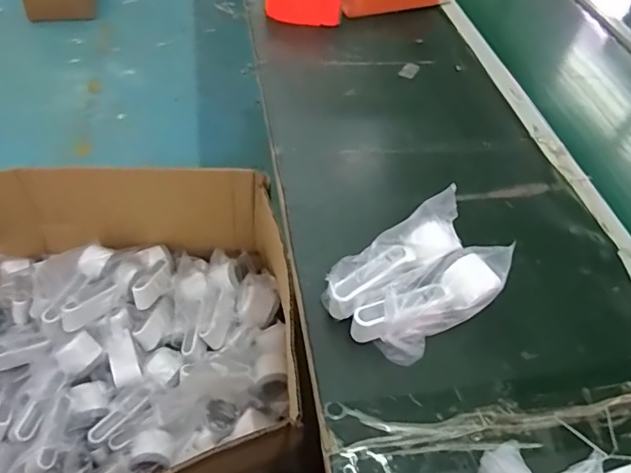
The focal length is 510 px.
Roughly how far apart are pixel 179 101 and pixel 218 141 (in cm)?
23.6

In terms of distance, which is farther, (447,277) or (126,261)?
(126,261)

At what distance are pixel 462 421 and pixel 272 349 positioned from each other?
1.221ft

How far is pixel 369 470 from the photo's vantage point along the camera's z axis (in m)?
0.45

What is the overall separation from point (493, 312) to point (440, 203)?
5.38 inches

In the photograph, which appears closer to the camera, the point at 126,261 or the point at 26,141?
the point at 126,261

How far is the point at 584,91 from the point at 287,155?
182.3cm

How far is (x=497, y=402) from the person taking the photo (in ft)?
1.65

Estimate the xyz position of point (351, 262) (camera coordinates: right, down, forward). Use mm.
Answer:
(39, 28, 548)

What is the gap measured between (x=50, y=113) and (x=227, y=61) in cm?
72.9

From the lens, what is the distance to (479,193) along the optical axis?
71.3cm

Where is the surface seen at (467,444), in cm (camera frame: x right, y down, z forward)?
(13.9, 19.0, 46.7)

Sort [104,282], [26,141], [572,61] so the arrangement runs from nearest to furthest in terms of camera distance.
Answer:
[104,282], [26,141], [572,61]

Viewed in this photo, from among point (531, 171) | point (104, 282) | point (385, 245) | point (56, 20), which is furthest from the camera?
point (56, 20)

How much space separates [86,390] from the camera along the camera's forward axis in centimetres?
74.6

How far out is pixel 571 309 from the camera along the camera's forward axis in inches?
22.68

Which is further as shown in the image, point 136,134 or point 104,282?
point 136,134

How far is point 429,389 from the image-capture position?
1.670 feet

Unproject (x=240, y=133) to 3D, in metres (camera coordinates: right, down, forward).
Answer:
(-0.290, -0.399, 1.986)

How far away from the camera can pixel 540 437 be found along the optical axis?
478 mm

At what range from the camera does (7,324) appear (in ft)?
2.62

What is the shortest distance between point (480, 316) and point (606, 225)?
0.819 feet

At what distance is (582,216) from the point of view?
679mm
